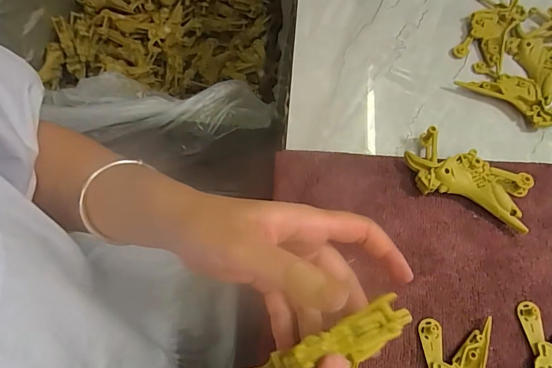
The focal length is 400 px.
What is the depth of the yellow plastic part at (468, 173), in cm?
31.8
